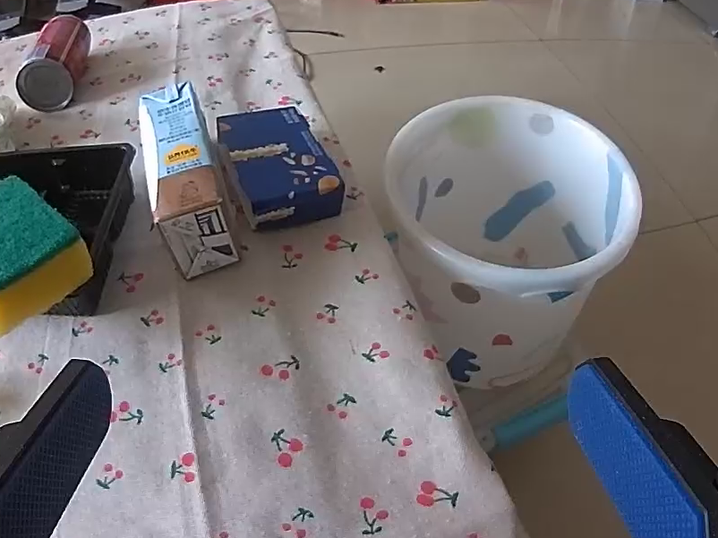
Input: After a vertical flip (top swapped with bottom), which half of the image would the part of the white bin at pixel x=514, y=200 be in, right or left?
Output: right
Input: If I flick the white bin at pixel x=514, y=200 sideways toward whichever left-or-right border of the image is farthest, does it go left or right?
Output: left
